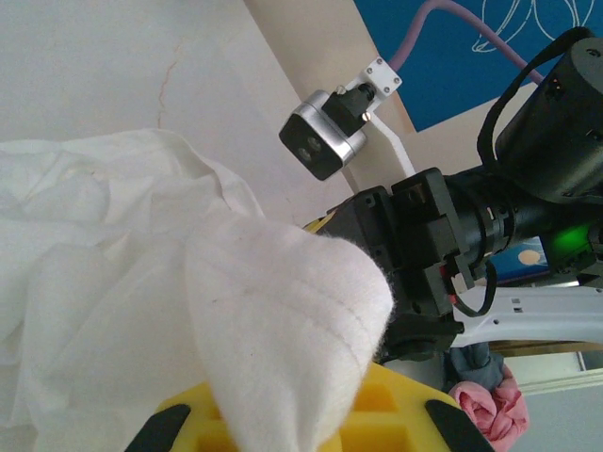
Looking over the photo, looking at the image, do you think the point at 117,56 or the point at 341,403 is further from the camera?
the point at 117,56

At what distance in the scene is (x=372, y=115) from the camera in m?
0.201

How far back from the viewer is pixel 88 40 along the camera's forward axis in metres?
0.313

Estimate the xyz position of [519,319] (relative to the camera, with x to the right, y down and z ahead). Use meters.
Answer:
(0.228, 0.099, 0.384)

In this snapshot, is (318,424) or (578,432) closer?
(318,424)

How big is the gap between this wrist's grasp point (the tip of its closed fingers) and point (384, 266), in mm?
96

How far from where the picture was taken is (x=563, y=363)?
189.7 cm

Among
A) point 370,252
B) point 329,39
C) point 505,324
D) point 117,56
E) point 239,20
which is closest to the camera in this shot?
point 370,252

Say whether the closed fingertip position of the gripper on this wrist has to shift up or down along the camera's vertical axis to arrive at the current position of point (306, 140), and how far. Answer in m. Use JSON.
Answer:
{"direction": "up", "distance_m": 0.082}

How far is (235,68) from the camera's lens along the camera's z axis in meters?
0.475

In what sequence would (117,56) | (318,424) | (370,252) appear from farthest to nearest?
(117,56)
(370,252)
(318,424)

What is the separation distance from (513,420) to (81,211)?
0.775 meters

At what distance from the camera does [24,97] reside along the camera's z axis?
0.258 m

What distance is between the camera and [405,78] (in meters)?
0.594

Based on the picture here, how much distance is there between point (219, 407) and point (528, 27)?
62.7 centimetres

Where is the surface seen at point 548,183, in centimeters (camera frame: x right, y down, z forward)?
(12.5, -2.1, 18.5)

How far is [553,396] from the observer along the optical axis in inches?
71.14

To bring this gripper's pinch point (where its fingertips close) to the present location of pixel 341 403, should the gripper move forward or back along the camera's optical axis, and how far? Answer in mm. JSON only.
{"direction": "back", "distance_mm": 32}

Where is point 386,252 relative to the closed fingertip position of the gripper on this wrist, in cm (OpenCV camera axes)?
(4.0, -2.1, 8.8)

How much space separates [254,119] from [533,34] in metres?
0.402

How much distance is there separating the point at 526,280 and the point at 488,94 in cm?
35.8

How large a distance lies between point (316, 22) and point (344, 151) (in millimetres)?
480

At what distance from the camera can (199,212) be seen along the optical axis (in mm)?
348

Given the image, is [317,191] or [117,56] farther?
[317,191]

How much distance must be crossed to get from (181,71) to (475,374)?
720 millimetres

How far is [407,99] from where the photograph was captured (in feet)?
1.990

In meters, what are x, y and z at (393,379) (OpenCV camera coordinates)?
(0.018, 0.030, 0.072)
